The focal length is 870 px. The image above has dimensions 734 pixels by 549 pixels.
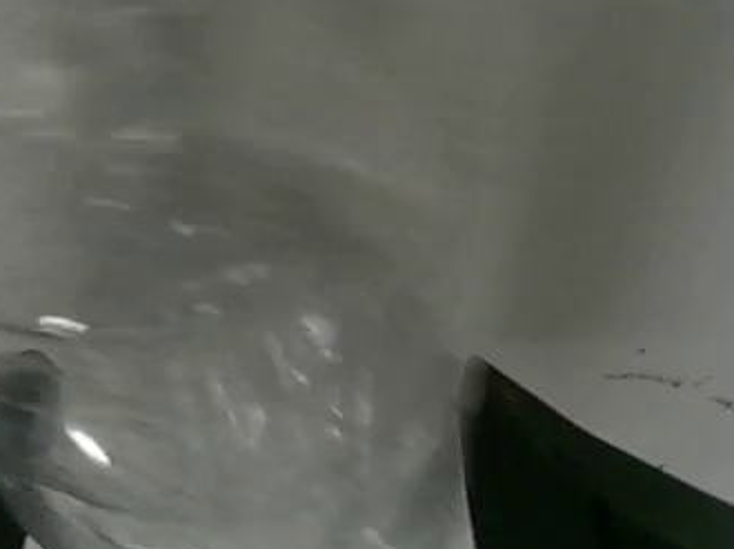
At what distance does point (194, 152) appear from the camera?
0.391 feet

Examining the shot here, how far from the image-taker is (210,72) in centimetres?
11.1

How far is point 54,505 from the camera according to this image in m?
0.14

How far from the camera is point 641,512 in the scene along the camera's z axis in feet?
0.28

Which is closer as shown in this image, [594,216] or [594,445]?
[594,445]

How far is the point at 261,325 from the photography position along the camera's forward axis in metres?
0.14

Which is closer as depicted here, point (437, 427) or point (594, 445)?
point (594, 445)

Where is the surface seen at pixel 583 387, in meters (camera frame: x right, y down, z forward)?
(0.042, 0.022, 0.175)

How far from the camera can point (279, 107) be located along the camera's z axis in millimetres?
116

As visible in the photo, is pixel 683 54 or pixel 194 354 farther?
pixel 194 354

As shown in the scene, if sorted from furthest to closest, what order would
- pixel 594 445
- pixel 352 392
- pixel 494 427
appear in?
pixel 352 392 > pixel 494 427 > pixel 594 445

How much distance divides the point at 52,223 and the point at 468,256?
0.07 meters

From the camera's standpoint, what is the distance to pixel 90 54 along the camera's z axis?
0.354ft

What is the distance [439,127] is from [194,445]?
65 millimetres

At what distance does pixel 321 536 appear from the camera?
0.15 metres

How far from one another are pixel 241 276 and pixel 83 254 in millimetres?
24

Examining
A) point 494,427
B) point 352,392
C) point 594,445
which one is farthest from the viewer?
point 352,392

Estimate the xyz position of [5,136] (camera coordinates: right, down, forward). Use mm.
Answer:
(-50, -19, 116)

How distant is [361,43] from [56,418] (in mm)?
77

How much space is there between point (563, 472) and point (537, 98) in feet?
0.17

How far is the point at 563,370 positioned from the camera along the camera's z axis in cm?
17.0

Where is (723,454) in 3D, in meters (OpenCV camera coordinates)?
(0.077, 0.039, 0.196)
